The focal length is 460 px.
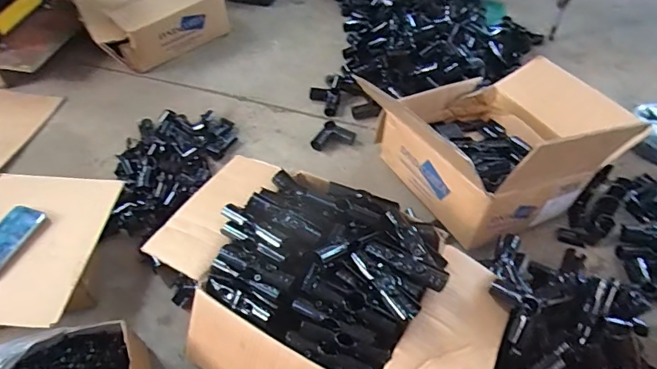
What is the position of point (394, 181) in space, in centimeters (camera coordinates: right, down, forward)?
(15.7, -0.6, 109.6)

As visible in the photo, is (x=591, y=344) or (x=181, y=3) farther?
(x=181, y=3)

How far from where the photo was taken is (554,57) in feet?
4.703

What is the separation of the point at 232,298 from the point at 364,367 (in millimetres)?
229

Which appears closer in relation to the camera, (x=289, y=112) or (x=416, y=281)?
(x=416, y=281)

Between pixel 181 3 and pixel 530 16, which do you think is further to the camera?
pixel 530 16

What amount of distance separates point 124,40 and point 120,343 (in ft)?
2.667

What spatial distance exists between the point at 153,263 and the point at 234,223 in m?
0.233

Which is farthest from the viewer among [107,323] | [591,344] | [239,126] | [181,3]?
[181,3]

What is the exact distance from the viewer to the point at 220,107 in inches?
46.55

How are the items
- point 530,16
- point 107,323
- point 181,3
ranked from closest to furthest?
point 107,323, point 181,3, point 530,16

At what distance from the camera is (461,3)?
1.418m

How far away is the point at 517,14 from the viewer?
1.437 meters

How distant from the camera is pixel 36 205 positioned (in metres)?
0.877

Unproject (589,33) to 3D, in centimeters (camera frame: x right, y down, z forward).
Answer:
(79.6, -45.9, 140.5)

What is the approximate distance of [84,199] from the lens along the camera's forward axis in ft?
2.872

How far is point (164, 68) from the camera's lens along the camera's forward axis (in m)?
1.316

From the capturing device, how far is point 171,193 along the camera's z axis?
0.953m

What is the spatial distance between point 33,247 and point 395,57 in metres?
0.903

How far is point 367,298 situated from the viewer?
0.665 m

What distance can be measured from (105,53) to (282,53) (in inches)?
19.32

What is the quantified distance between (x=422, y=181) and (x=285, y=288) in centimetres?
38.1

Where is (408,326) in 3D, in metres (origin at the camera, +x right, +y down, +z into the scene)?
(0.117, 0.208, 0.669)
